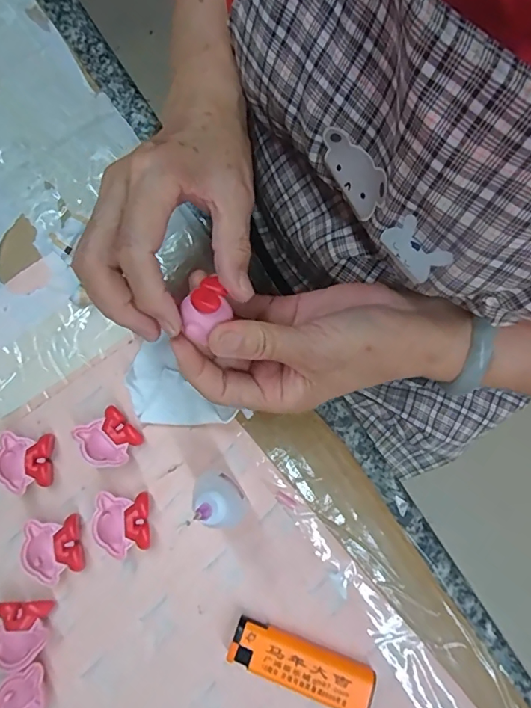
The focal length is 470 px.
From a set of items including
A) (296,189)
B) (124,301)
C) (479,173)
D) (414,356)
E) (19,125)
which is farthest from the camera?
(19,125)

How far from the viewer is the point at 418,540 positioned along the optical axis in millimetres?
300

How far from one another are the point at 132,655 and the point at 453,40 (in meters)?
0.342

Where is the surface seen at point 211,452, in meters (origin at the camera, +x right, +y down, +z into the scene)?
(-0.035, 0.062, 0.305)

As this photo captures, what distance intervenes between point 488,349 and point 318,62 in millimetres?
174

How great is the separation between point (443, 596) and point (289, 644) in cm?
9.5

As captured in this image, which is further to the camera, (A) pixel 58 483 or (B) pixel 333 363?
(A) pixel 58 483

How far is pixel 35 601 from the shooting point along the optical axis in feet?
0.940

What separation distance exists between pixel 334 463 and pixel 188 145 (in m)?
0.207

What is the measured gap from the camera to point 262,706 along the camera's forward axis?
280 millimetres

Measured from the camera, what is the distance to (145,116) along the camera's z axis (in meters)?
0.364

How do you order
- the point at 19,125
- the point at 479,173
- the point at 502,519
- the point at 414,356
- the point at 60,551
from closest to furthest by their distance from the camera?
the point at 479,173 < the point at 414,356 < the point at 60,551 < the point at 19,125 < the point at 502,519

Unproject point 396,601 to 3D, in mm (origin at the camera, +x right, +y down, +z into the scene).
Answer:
(77, 144, 288)

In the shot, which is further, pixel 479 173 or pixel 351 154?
pixel 351 154

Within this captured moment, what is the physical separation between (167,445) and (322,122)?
21.4cm

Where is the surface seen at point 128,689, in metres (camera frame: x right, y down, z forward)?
(-0.078, 0.190, 0.285)

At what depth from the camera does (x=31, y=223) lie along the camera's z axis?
13.36 inches

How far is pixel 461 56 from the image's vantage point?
15.0cm

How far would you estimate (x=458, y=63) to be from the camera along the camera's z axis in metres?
0.153

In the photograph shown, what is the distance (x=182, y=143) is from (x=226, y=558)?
23.9 cm

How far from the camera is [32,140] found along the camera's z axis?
355mm

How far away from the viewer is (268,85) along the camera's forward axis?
0.241m

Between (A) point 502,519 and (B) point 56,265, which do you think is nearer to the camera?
(B) point 56,265
